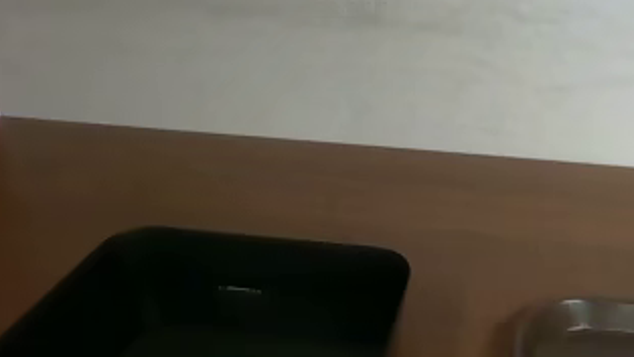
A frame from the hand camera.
Prompt: Out of the spot at pixel (525, 282) and the spot at pixel (270, 7), which is closer in? Answer in JSON.
Response: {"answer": "spot at pixel (525, 282)"}

Prompt: How far off is the spot at pixel (217, 96) from whoever took this picture in cm? Answer in JSON.
Response: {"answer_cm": 67.2}

Prompt: Can you see whether the spot at pixel (436, 353) or the spot at pixel (114, 149) is farther from the camera? Answer in JSON.
Response: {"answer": "spot at pixel (114, 149)"}

Prompt: What distance is the spot at pixel (43, 278) from the camera at in cm? Answer in JSON.
Response: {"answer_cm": 46.9}

Prompt: Give the depth of the spot at pixel (319, 264) relative to the camera. Report lengths in cm. Answer in JSON.
Response: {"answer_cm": 40.4}

Prompt: distance from the spot at pixel (114, 149) to the spot at pixel (436, 353) in cm? Answer in JSON.
Response: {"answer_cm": 41.2}

Prompt: In the actual world, the spot at pixel (217, 96) is how far from the spot at pixel (43, 278) in cm? Answer in JSON.
Response: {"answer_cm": 26.3}

